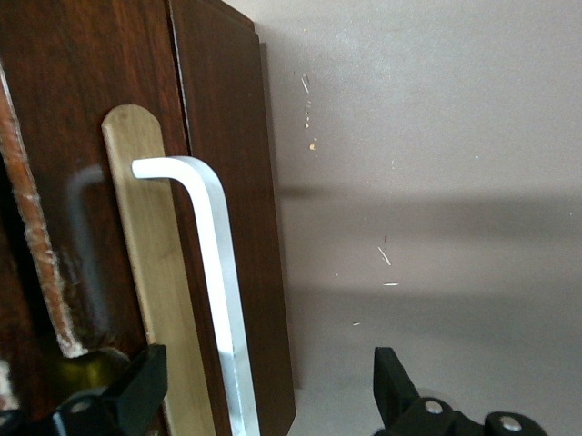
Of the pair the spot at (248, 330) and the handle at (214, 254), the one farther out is the spot at (248, 330).
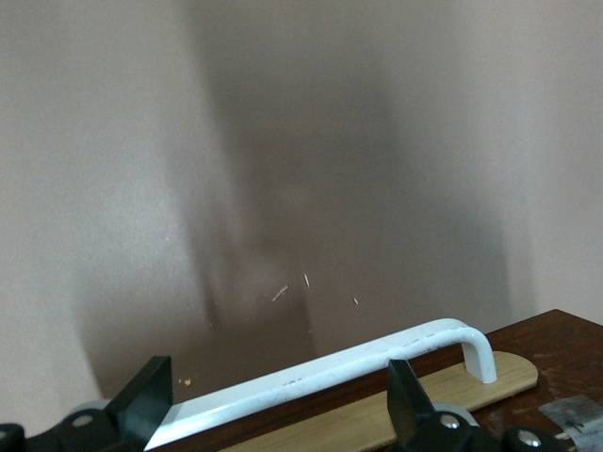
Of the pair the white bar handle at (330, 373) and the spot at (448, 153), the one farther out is the spot at (448, 153).
